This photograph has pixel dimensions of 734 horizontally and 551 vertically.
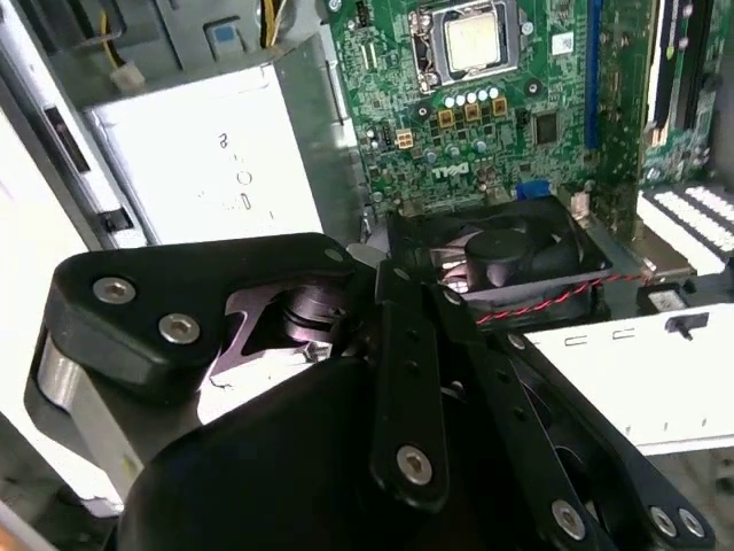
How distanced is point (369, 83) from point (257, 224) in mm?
154

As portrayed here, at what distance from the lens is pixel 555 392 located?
0.11m

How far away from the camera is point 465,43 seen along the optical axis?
0.29 m

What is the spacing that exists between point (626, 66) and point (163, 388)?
282mm

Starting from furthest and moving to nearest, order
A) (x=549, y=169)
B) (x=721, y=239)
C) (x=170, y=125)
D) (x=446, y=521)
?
(x=549, y=169)
(x=721, y=239)
(x=170, y=125)
(x=446, y=521)

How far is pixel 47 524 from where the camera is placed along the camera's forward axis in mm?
2060

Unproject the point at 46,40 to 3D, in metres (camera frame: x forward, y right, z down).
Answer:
(0.166, -0.118, -0.085)

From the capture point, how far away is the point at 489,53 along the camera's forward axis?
289 millimetres

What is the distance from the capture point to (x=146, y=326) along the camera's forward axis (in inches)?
2.81

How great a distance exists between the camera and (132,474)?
0.219 feet

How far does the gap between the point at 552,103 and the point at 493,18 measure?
0.07 metres

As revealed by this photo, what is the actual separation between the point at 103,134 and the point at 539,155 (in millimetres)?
275

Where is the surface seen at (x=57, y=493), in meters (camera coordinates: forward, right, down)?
(2.158, -1.480, 1.063)

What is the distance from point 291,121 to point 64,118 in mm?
87

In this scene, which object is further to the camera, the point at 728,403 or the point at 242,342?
the point at 728,403

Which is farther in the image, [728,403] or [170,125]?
[728,403]

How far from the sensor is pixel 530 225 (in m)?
0.28

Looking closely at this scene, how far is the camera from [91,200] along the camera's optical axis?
19.1 cm

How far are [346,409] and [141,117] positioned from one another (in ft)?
0.53

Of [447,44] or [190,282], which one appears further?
[447,44]

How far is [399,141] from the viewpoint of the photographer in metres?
0.32

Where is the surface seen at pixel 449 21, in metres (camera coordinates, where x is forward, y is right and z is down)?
(0.280, 0.052, -0.155)

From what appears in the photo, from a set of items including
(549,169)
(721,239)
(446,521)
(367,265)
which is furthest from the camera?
(549,169)
